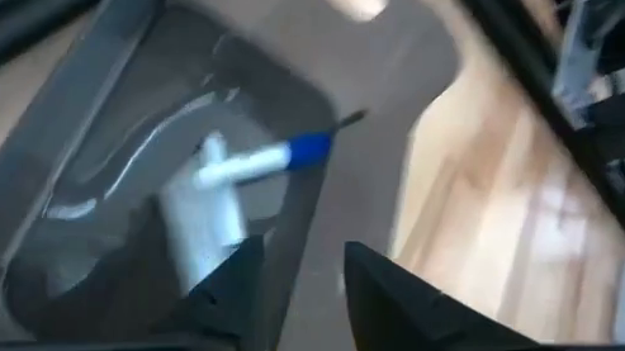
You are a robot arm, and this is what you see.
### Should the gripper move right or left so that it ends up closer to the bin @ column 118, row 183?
Left

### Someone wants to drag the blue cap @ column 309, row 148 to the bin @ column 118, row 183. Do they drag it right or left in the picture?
Left

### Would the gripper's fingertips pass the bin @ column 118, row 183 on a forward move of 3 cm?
No

